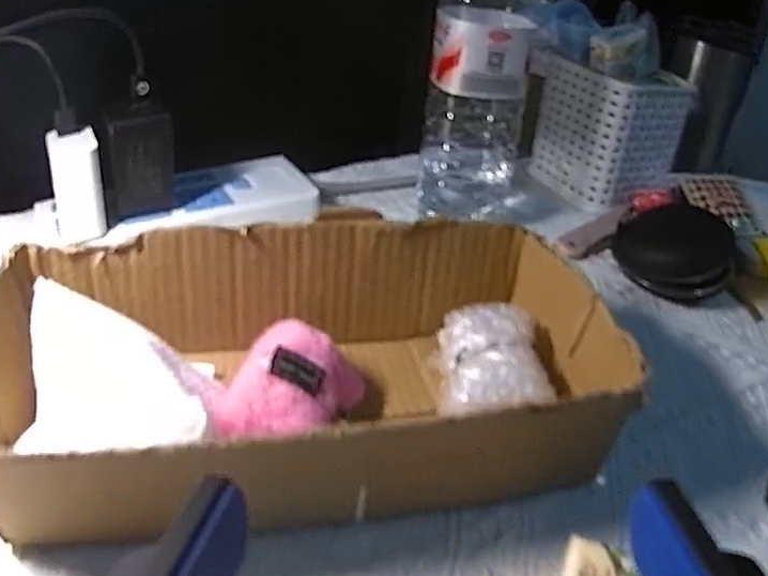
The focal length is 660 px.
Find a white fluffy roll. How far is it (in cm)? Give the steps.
Location: (491, 361)
Opposite edges: (437, 363), (537, 351)
Apparent size = √((537 - 437)² + (363 - 351)²) = 101 px
True size ≈ 4.6 cm
Distance from the camera = focal length · true size / apparent size = 660 · 4.6 / 101 = 30.1 cm
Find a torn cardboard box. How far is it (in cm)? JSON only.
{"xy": [320, 484], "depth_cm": 22.1}
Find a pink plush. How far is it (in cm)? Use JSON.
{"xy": [288, 382], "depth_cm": 26.5}
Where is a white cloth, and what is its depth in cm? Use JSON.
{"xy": [95, 372], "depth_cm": 22.2}
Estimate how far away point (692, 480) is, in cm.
29.4
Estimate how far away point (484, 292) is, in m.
0.349
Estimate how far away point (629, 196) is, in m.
0.520
